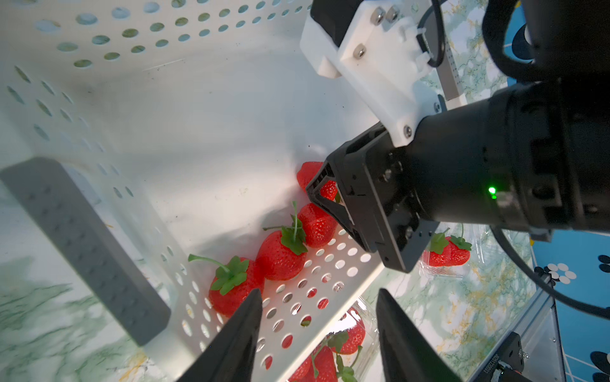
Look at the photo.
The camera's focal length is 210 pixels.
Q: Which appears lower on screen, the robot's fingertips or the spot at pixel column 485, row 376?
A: the spot at pixel column 485, row 376
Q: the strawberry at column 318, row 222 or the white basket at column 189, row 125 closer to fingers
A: the strawberry
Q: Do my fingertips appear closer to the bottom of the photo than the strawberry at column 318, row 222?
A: yes
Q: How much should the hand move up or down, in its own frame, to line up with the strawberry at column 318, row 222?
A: 2.8 cm down
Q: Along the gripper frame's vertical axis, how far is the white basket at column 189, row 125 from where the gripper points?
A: 4.8 cm up
